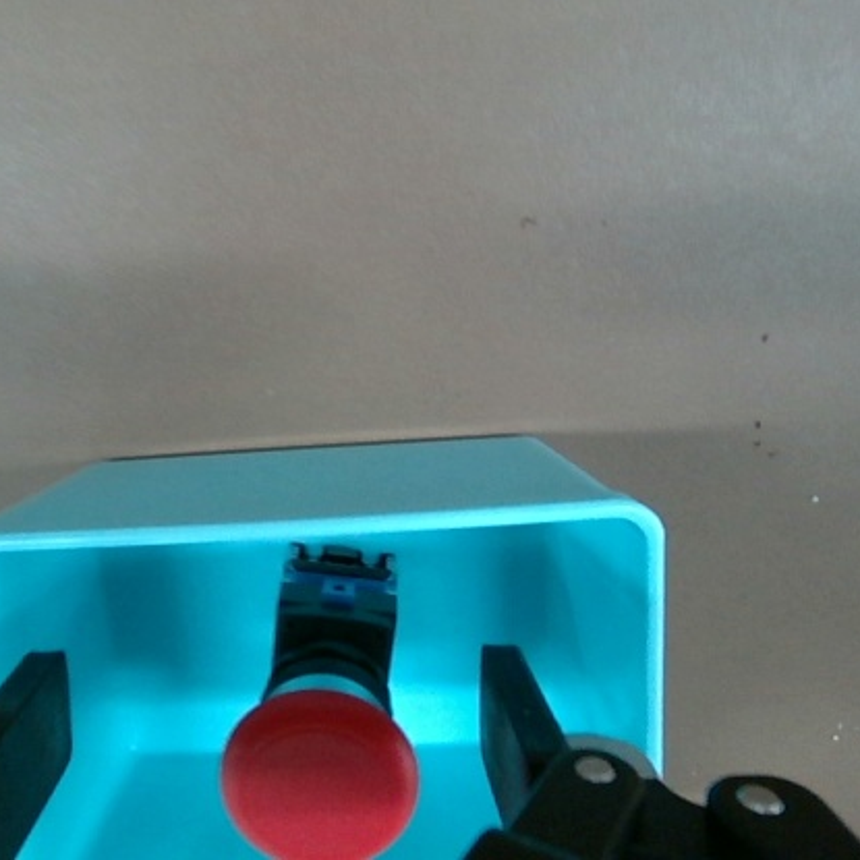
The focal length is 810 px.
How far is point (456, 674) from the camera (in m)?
0.233
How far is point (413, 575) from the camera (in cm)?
22.7
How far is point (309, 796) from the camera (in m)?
0.151
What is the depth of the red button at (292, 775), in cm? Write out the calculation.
True size ≈ 3.7 cm
Opposite edges: (222, 775), (417, 775)
Apparent size = 417 - 222 = 195 px
Depth = focal length × true size / apparent size = 810 × 3.7 / 195 = 15.4 cm
